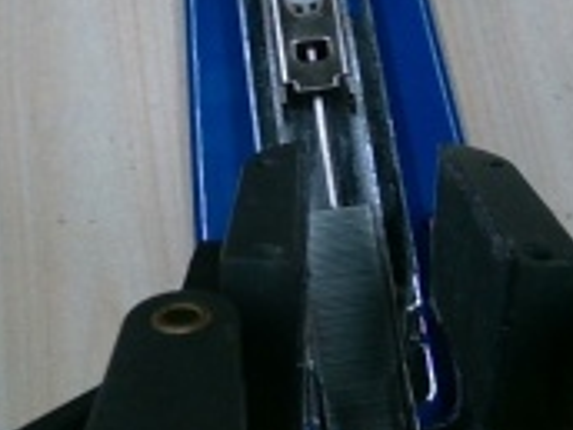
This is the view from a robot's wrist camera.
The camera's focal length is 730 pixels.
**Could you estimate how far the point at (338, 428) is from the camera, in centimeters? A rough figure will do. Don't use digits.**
Twelve centimetres

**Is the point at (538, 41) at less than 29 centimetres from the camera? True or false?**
True

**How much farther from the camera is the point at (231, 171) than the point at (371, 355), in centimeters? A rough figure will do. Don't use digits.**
Four centimetres

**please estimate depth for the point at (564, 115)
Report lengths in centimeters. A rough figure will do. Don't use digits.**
Fifteen centimetres

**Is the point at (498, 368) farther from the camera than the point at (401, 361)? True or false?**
False

